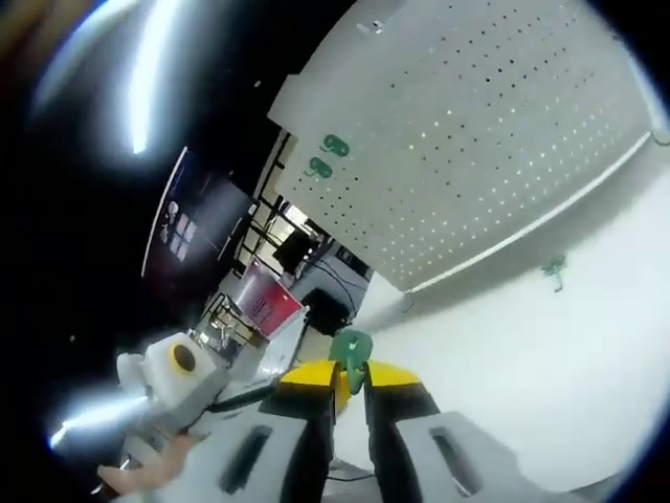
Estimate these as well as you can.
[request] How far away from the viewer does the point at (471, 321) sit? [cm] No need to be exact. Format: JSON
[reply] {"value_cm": 29}
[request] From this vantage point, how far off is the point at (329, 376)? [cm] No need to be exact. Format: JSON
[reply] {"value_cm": 9}
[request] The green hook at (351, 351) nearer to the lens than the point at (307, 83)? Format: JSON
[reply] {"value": true}
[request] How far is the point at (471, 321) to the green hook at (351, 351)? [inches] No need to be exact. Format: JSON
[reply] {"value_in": 10}
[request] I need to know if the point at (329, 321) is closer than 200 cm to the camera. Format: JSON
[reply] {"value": false}
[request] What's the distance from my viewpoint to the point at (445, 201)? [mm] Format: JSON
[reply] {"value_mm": 314}
